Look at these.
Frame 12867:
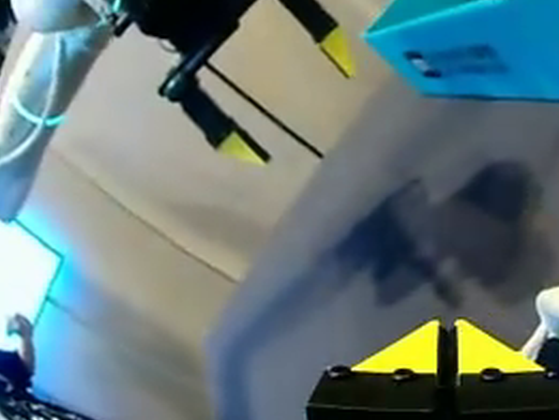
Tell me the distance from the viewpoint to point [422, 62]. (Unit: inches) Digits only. 22.4
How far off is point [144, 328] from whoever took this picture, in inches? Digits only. 80.5
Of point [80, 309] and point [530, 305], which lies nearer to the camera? point [530, 305]
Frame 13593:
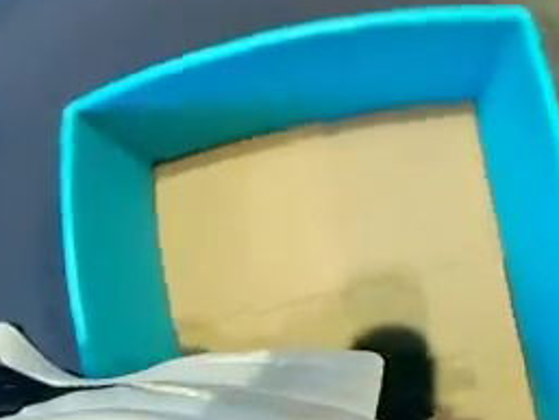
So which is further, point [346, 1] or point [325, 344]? point [346, 1]
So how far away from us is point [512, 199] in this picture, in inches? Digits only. 12.0
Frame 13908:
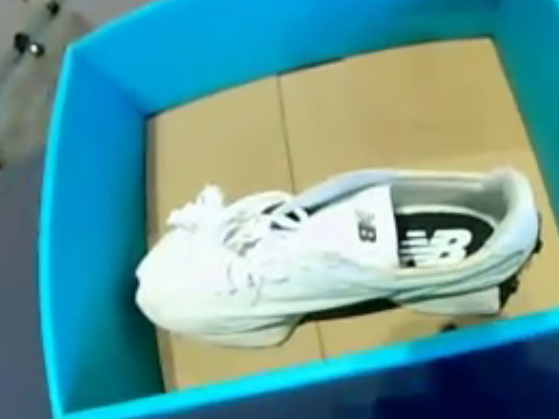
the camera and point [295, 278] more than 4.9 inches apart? Yep.
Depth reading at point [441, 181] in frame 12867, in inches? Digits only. 20.0
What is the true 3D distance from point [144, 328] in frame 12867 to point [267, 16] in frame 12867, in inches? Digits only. 57.7
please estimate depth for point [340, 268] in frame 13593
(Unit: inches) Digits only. 14.3
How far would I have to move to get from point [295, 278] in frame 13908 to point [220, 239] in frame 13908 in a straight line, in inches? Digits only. 2.4
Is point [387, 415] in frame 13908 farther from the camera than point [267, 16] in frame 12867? Nope.
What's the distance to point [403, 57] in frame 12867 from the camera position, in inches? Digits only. 23.6
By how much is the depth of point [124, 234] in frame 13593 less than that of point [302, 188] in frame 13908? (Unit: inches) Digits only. 2.2
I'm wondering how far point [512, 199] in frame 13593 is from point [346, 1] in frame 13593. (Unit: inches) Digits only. 10.1
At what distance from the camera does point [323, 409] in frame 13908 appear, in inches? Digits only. 12.7
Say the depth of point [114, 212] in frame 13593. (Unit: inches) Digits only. 12.7
